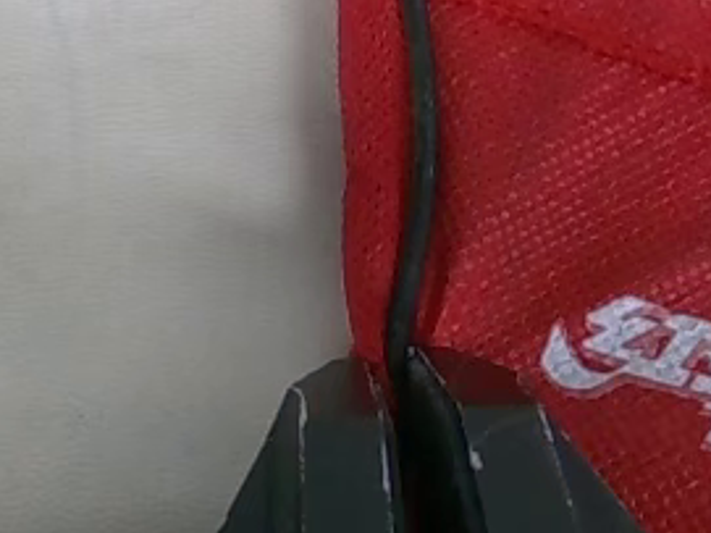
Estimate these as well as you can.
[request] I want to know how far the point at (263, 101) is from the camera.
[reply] I'd say 11.4 centimetres.
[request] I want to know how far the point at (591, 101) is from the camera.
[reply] I'd say 10.5 centimetres.
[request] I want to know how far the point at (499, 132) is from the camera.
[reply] I'd say 10.4 centimetres.
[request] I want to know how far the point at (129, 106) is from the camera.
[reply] I'd say 10.9 centimetres.
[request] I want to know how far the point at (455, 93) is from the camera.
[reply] I'd say 10.4 centimetres.
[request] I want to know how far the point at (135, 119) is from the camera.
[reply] I'd say 10.9 centimetres.
